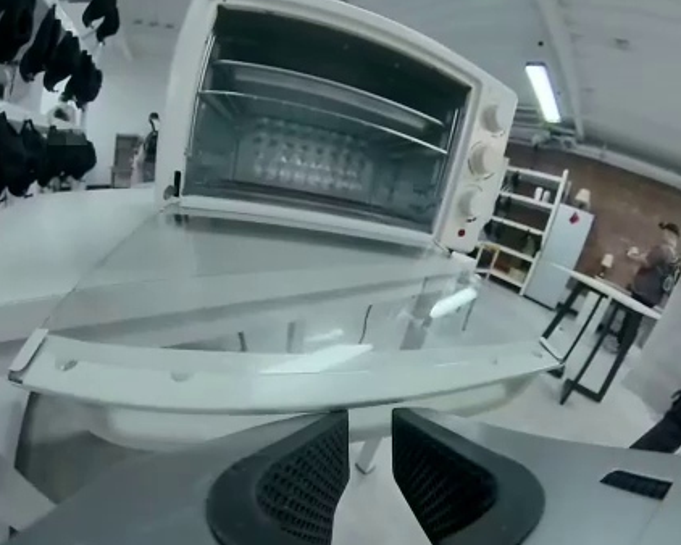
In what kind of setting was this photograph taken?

It was taken indoors, in a large room with white shelving and a brick wall in the background.

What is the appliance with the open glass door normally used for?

It is normally used for baking, toasting or heating food.

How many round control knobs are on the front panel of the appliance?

Three knobs.

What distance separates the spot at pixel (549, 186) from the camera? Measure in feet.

9.6 ft

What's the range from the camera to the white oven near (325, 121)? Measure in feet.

0.9 ft

